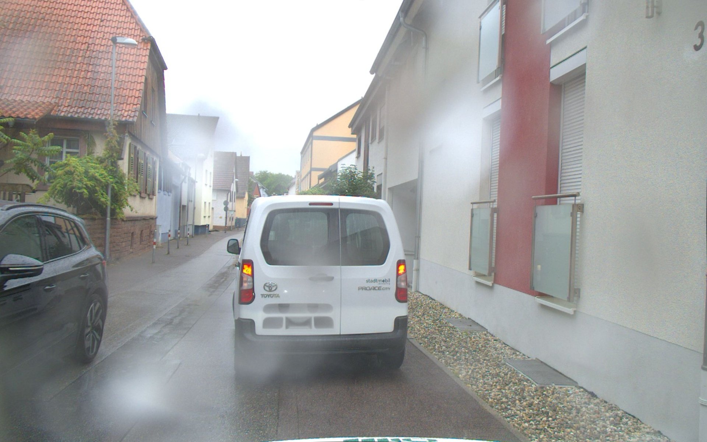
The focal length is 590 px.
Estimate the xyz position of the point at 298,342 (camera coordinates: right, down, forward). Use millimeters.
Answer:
(-568, 1121, 5600)

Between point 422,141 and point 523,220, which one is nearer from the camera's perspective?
point 523,220

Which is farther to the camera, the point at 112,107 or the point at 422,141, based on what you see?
the point at 112,107

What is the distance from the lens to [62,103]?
61.5 ft

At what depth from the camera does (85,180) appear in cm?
1611

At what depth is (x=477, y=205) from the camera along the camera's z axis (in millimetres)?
9666

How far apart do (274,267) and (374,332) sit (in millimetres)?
1142

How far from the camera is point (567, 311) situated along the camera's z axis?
629 centimetres

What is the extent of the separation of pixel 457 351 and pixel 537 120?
2.93 meters

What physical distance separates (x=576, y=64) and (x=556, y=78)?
18.5 inches

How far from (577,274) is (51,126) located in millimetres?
17122

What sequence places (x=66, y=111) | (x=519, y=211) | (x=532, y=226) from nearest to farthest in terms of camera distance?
(x=532, y=226) < (x=519, y=211) < (x=66, y=111)

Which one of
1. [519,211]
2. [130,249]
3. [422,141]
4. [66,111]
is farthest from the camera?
[130,249]

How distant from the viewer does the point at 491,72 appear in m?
9.34

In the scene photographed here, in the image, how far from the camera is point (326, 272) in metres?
5.74

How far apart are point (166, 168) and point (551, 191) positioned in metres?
29.8

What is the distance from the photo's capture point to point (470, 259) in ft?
32.6

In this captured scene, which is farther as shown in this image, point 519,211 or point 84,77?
point 84,77

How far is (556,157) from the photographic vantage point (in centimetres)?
690

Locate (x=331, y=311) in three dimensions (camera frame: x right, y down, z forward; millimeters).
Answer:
(-270, 856, 5710)

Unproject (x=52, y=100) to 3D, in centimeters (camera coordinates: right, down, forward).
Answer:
(-962, -349, 1864)

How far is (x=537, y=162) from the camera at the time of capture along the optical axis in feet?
23.9

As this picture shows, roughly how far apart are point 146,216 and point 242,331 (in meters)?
19.9
